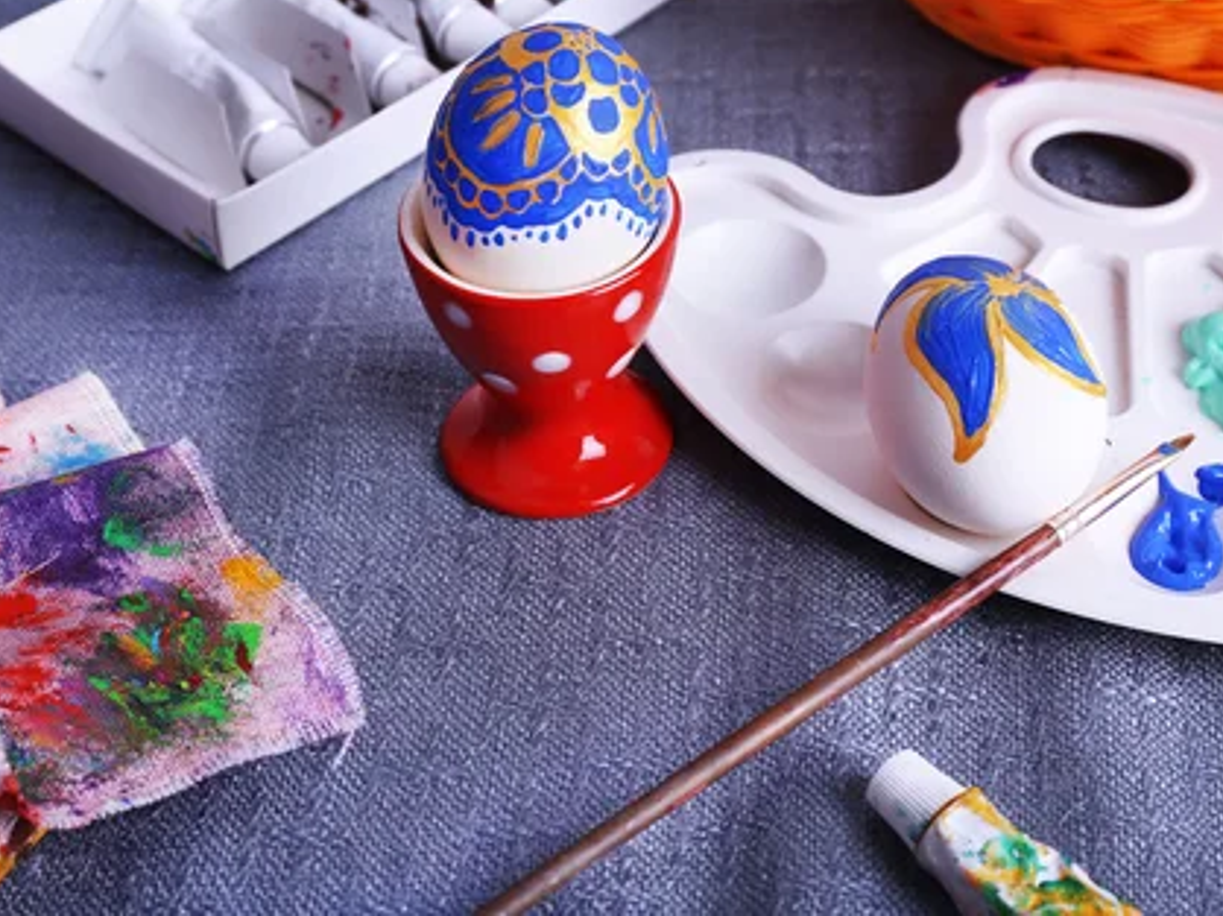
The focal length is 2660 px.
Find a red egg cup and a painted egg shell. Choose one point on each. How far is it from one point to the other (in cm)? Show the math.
Red egg cup: pixel (548, 381), depth: about 52.9 cm
Painted egg shell: pixel (984, 396), depth: about 50.8 cm
Difference across the image: about 8.5 cm
Depth difference = 52.9 - 50.8 = 2.1 cm
Straight-line distance = sqrt(difference across the image^2 + depth difference^2) = sqrt(8.5^2 + 2.1^2) = 8.8 cm
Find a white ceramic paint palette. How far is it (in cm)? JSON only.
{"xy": [1133, 308], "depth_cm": 58.4}
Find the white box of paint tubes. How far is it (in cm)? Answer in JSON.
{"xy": [384, 136], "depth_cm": 61.7}
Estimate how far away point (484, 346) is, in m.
0.52
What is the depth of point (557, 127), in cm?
49.5
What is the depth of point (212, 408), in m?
0.58
